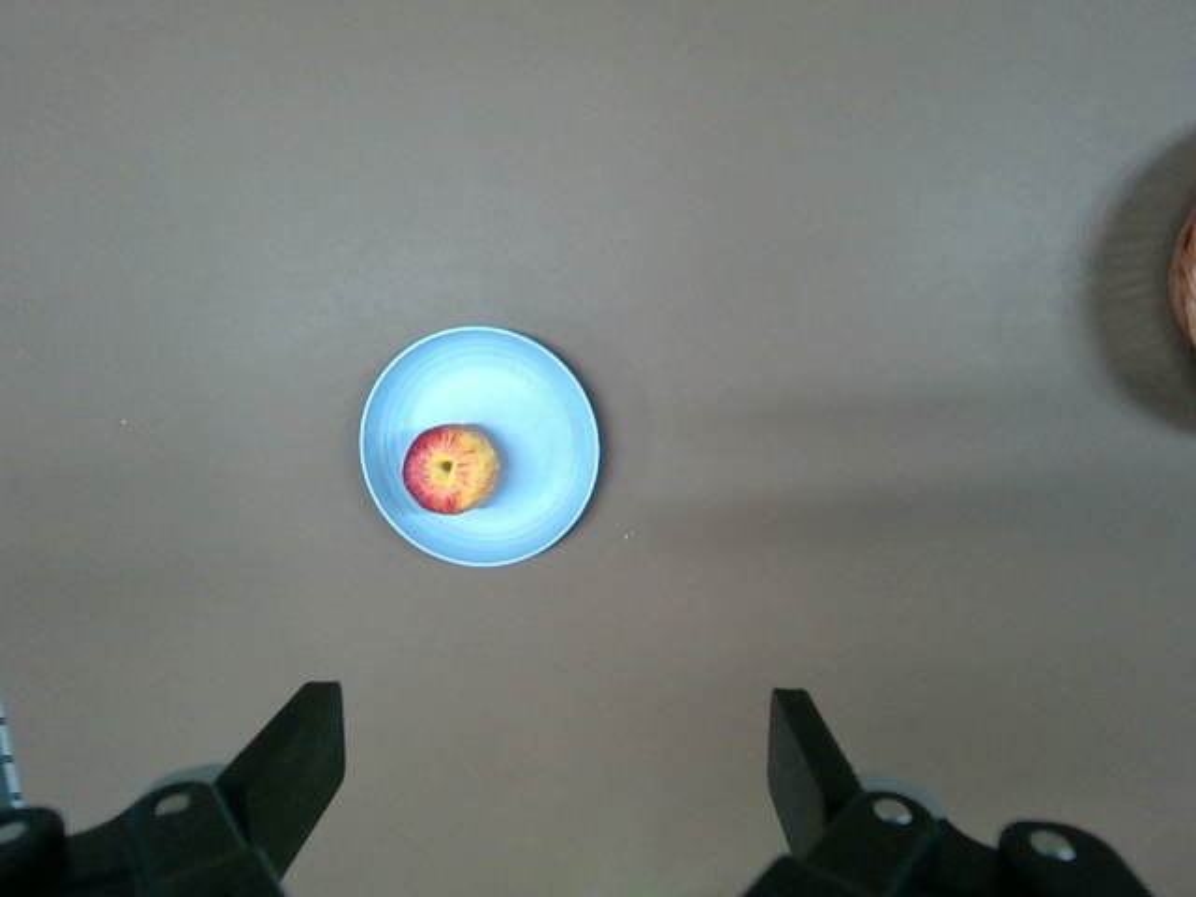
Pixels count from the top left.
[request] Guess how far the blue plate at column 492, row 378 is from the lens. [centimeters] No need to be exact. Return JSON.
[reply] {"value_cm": 61}
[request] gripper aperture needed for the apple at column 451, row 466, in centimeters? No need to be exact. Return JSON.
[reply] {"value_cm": 7}
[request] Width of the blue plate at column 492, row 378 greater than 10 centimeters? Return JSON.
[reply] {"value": true}
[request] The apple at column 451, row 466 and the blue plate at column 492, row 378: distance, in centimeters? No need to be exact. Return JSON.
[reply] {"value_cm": 9}
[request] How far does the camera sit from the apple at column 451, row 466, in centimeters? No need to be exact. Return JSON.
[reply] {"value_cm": 56}
